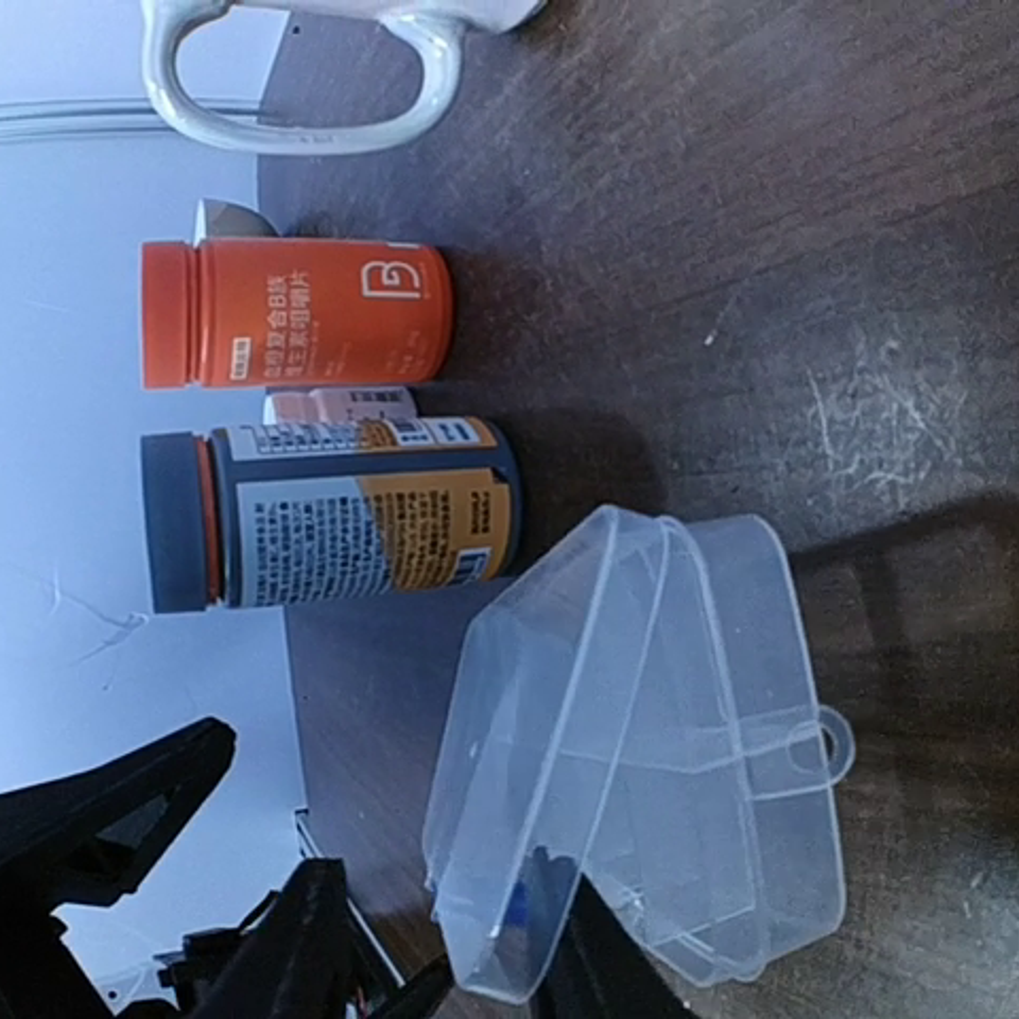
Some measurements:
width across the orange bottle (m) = 0.05
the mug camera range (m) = 0.17
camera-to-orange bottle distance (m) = 0.22
